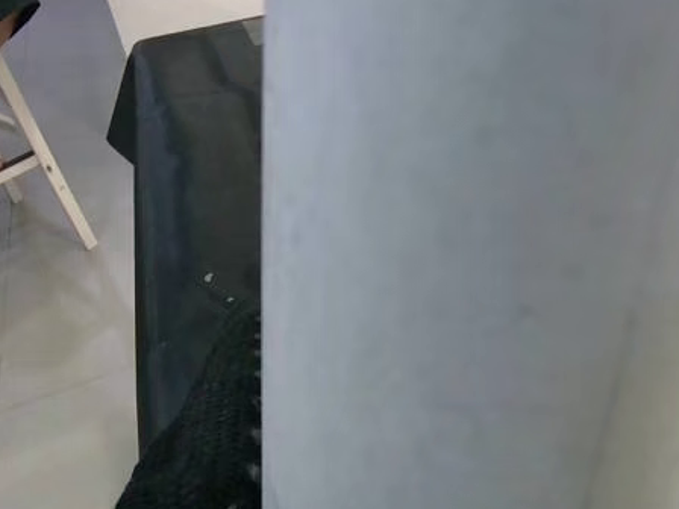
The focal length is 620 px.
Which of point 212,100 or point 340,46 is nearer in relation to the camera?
point 340,46

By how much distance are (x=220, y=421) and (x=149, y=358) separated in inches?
7.88

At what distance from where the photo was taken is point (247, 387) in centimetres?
6.9

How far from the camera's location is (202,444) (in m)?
0.065

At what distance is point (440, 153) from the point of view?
44mm

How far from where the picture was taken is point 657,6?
0.040 m

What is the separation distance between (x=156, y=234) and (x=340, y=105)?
285mm

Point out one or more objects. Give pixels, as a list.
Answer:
- tiled floor [34, 411]

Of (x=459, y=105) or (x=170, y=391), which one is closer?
(x=459, y=105)

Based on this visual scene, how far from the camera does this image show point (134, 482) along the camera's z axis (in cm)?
6.5

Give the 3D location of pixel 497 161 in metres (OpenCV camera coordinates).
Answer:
(0.011, -0.007, 0.043)

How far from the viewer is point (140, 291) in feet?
0.942

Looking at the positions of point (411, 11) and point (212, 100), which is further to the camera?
point (212, 100)

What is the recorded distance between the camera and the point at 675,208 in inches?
1.73

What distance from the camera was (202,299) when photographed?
0.897ft

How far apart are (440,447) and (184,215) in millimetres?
290

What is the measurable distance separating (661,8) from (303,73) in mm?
25

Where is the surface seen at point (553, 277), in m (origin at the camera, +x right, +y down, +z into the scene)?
(0.016, 0.002, 0.045)
